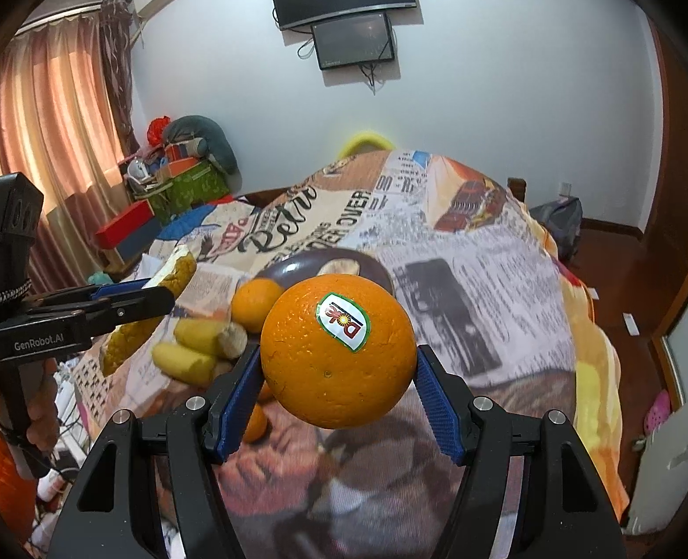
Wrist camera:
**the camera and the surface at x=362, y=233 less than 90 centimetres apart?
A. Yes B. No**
A

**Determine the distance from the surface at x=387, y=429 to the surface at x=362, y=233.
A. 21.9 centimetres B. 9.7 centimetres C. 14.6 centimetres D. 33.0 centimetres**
D

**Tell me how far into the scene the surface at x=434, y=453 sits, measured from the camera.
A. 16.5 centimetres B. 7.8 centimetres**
A

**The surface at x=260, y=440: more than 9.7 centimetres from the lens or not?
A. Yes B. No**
A

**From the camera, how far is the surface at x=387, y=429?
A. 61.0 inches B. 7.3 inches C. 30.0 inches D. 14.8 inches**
B

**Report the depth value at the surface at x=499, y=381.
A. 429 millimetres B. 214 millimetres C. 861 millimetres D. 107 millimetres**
B

